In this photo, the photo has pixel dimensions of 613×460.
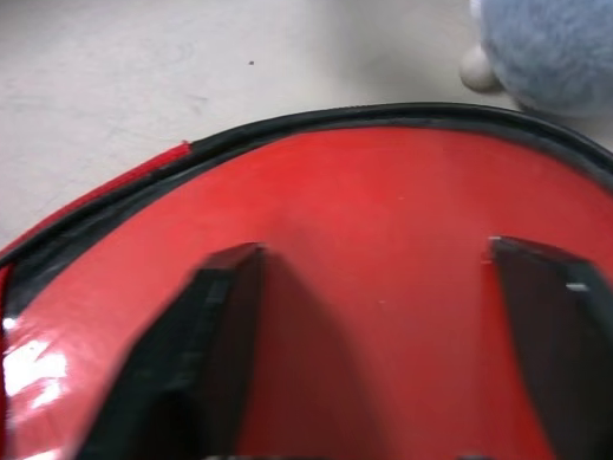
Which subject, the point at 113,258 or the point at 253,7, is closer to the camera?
the point at 113,258

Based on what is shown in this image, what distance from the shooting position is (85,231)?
0.362ft

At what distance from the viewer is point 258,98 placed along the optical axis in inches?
6.06

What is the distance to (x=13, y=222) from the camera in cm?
13.4

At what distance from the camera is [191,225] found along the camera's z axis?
109 mm

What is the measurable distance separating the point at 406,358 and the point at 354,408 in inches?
0.57

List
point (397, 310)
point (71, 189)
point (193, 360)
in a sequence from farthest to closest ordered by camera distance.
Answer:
1. point (71, 189)
2. point (397, 310)
3. point (193, 360)

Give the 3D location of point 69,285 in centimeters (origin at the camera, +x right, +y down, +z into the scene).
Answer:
(-5.1, 1.2, 10.1)

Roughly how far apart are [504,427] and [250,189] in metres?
0.074

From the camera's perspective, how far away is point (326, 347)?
9.8cm

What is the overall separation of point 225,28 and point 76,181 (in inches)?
3.11

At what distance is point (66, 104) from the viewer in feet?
0.517

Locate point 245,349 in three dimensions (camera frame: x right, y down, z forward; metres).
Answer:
(-0.011, 0.022, 0.086)

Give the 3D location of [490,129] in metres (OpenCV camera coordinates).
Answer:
(0.052, -0.028, 0.129)

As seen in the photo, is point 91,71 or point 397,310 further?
point 91,71

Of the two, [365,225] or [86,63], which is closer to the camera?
[365,225]

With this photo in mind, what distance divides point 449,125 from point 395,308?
57 millimetres

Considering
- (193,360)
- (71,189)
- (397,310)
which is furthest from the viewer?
(71,189)

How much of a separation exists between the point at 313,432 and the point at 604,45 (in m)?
0.106

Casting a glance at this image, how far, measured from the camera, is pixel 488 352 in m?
0.095

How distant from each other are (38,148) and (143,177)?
2.17 inches

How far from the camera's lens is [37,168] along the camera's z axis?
144mm

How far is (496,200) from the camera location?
4.40 inches
